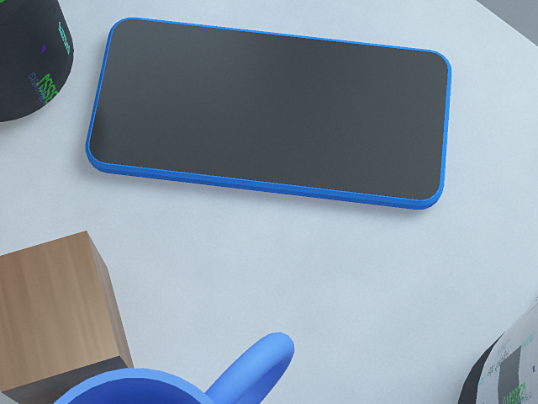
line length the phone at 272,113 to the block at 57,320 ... 0.131 m
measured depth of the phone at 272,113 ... 0.414 m
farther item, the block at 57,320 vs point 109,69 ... point 109,69
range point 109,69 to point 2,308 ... 0.125 m
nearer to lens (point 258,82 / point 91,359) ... point 91,359
